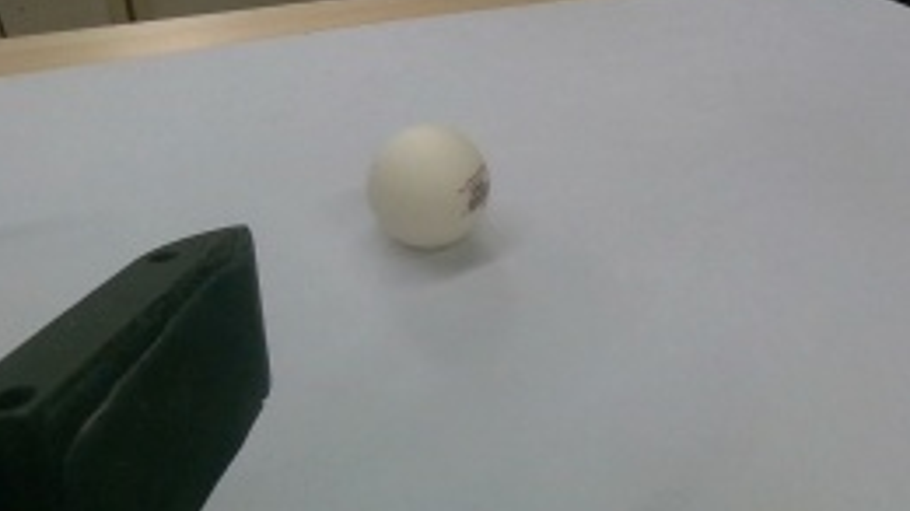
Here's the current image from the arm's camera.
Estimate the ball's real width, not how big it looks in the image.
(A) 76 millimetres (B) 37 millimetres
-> B
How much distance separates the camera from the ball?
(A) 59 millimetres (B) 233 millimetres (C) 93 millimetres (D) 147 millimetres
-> B
